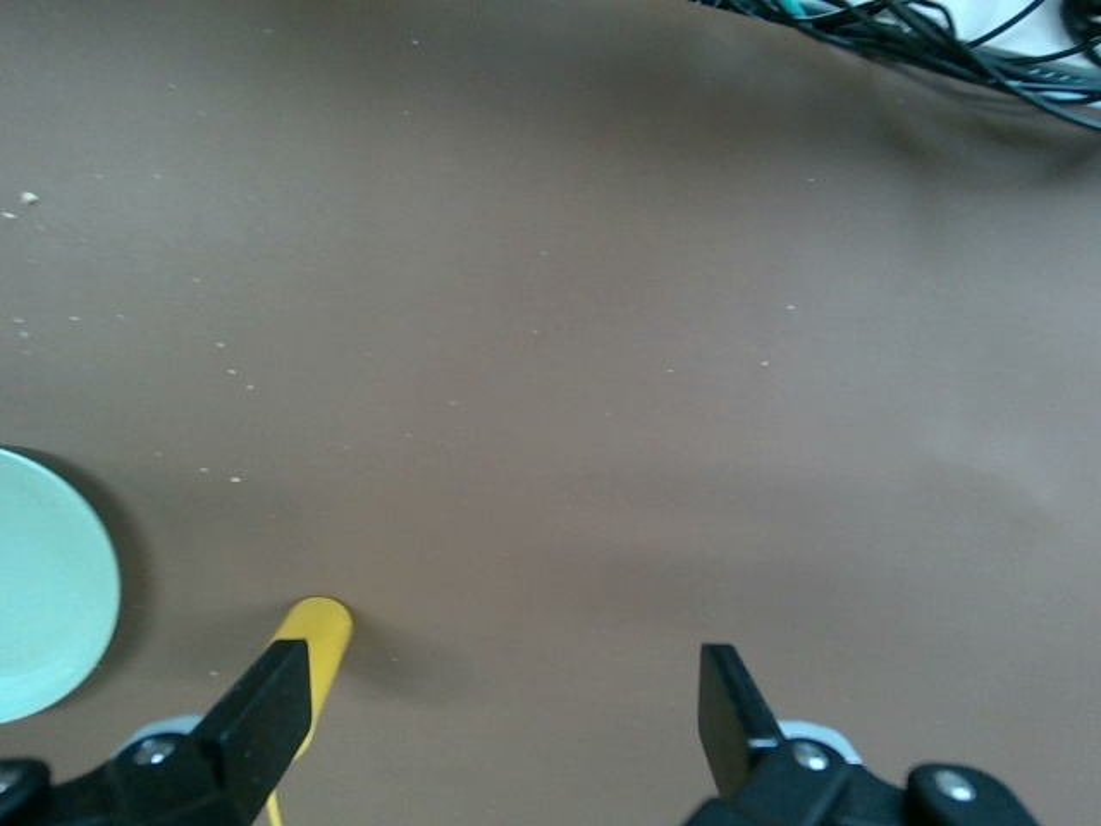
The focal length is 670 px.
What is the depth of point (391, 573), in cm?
49.1
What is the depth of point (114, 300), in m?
0.45
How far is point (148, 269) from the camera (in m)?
0.45
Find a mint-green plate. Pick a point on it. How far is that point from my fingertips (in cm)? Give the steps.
Where the fingertips would meet: at (511, 658), depth ~ 16.4 cm
Mint-green plate: at (59, 567), depth ~ 46.4 cm
Ahead = object depth - fingertip depth = 46.4 - 16.4 = 30.0 cm
Right of the fingertips ~ -33.9 cm
Down from the fingertips ~ 4.6 cm
Straight-line distance = sqrt(ahead**2 + right**2 + down**2) = sqrt(30.0**2 + (-33.9)**2 + 4.6**2) = 45.5 cm
